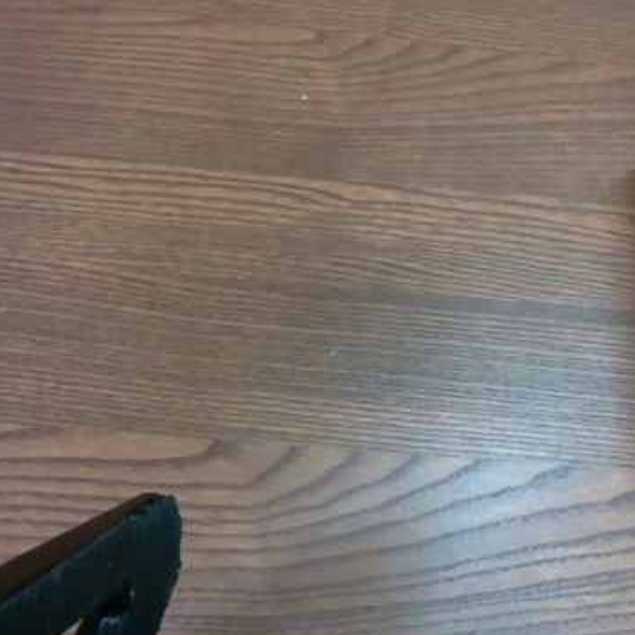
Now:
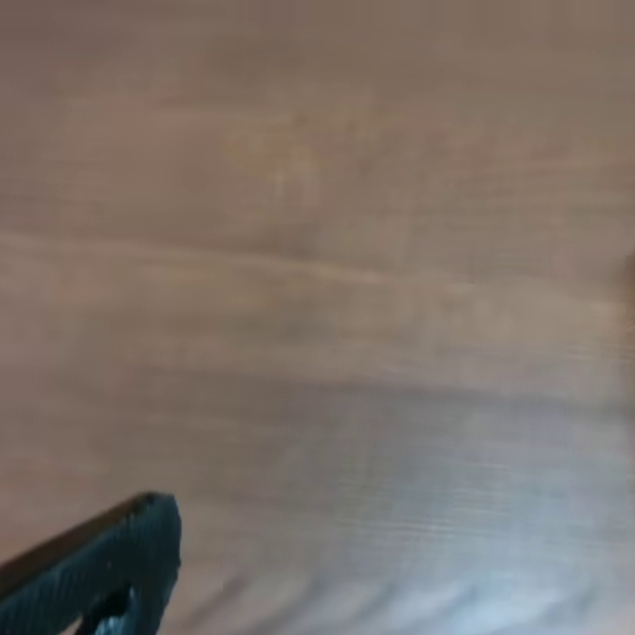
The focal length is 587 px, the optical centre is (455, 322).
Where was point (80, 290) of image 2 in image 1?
[136, 209]
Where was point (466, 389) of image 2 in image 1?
[474, 298]
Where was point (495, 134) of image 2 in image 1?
[507, 46]
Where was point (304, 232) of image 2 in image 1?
[329, 152]
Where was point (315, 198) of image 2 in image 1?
[337, 117]
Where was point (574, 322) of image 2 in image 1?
[572, 238]
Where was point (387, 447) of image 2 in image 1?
[407, 347]
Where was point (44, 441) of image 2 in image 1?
[125, 341]
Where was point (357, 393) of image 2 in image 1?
[380, 301]
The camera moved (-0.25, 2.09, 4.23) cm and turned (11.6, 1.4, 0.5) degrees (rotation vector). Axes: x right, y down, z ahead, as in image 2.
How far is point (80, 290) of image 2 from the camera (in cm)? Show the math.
In image 1: (136, 209)
Lens distortion: small
Corrected for the turn = (136, 209) rotated by (-11.6, -1.4, -0.5) degrees = (123, 331)
Parallax in x = 123 - 80 = 43 px
Pixels from centre = 123 - 455 = -332 px
Depth = (focal length × move right - pixels from centre × move ahead) / parallax = (587 × (-0.25) - (-332) × 4.23) / 43 = (-146.75 - (-1404.36)) / 43 = 1257.61 / 43 = 29.2 cm
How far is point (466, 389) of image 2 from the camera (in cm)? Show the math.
In image 1: (474, 298)
Lens distortion: small
Corrected for the turn = (474, 298) rotated by (-11.6, -1.4, -0.5) degrees = (460, 418)
Parallax in y = 418 - 389 = 29 px
Pixels from centre = 418 - 322 = 96 px
Depth = (focal length × move down - pixels from centre × move ahead) / parallax = (587 × 2.09 - 96 × 4.23) / 29 = (1226.83 - 406.08) / 29 = 820.75 / 29 = 28.3 cm
